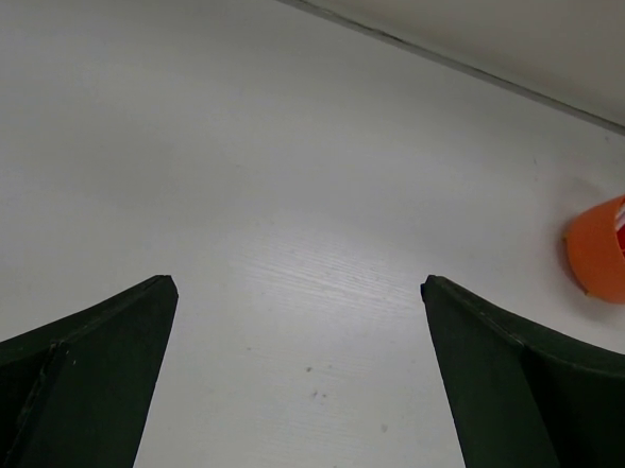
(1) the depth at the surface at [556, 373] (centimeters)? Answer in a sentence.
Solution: From the viewpoint of this photo, the surface at [556, 373] is 6.8 centimeters away.
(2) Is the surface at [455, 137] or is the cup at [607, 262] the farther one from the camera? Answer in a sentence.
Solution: Seen from the camera, of the surface at [455, 137] and the cup at [607, 262] the further one is the surface at [455, 137].
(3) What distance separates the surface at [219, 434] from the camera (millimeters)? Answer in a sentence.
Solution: In this image, the depth of the surface at [219, 434] is roughly 414 millimeters.
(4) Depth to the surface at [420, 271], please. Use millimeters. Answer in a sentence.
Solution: In camera coordinates, the surface at [420, 271] has a depth of 533 millimeters.
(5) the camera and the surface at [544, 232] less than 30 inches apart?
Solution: yes
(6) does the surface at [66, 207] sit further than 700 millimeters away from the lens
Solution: no
